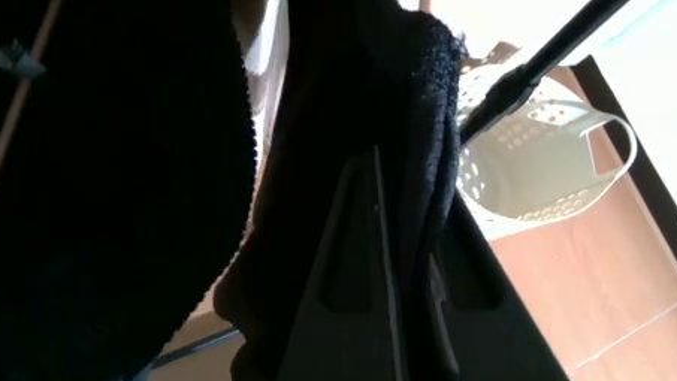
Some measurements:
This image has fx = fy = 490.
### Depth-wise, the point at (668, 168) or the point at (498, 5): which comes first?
The point at (498, 5).

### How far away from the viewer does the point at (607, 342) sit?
51.0 inches.

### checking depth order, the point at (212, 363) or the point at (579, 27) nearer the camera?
The point at (579, 27).

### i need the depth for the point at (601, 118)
43.0 inches.

